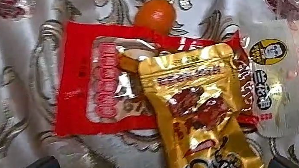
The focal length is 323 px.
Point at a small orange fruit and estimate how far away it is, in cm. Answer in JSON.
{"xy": [155, 14], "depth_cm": 24.9}
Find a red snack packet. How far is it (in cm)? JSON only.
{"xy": [91, 86], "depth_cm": 21.0}
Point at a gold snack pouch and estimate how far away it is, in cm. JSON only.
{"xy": [198, 118], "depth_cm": 19.9}
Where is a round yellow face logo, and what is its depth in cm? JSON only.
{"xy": [270, 52], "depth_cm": 21.9}
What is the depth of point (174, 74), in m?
0.21
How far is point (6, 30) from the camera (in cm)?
20.3
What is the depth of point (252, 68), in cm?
22.1
